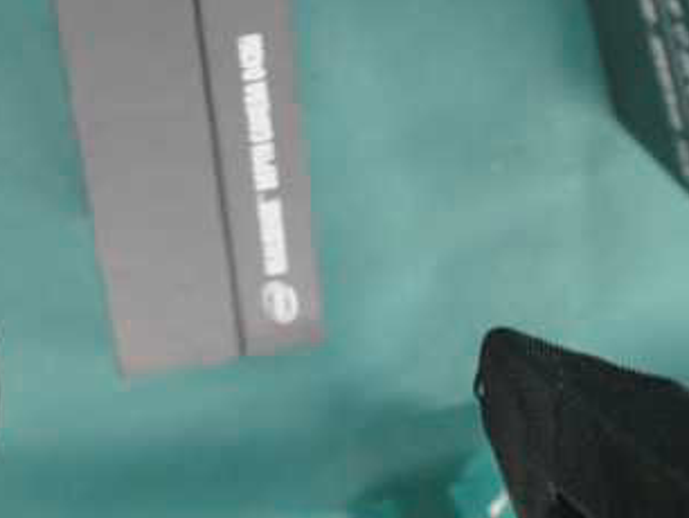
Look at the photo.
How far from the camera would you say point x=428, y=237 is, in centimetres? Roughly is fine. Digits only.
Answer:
46
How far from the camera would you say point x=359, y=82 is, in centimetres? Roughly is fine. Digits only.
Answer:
43
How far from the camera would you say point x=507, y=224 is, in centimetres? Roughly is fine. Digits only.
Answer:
47
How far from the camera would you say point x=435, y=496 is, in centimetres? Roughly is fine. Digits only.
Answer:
49
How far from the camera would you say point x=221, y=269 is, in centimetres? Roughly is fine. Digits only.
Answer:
35
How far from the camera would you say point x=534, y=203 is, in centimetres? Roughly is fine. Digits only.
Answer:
47
